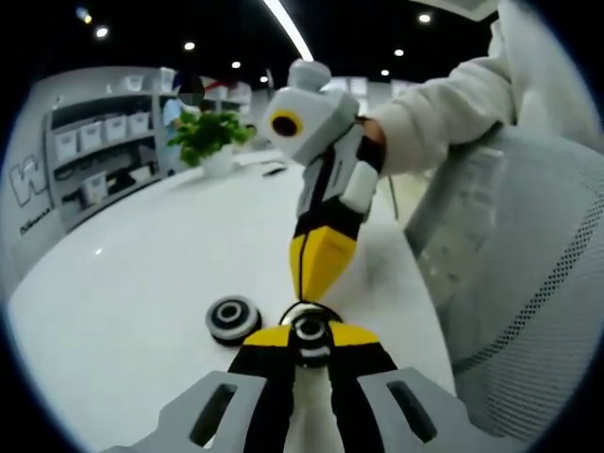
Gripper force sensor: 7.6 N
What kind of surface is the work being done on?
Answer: It is being done on a smooth white tabletop.
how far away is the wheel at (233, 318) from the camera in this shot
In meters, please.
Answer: roughly 0.127 m
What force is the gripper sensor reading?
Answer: 7.6 N
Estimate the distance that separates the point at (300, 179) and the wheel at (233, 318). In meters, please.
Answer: roughly 0.486 m
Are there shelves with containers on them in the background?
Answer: Yes, there are shelves holding light-coloured containers on the left.
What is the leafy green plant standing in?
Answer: A white pot
